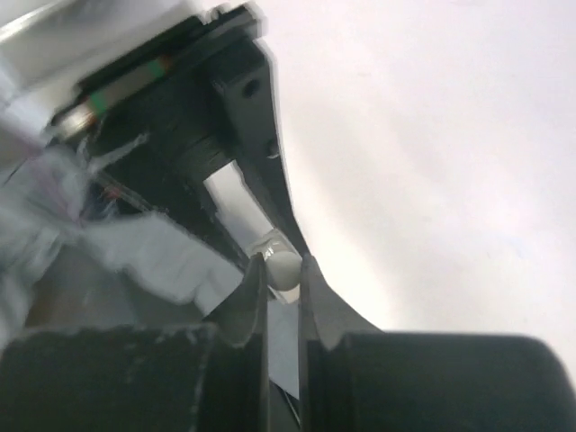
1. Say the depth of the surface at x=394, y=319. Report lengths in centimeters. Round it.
43 cm
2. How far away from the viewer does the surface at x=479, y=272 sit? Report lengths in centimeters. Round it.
43 cm
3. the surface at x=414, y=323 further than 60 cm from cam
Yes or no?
no
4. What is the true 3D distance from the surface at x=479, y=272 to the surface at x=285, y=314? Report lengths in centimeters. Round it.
25 cm
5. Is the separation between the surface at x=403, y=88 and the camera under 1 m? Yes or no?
yes
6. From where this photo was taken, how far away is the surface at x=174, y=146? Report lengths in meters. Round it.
0.15 m
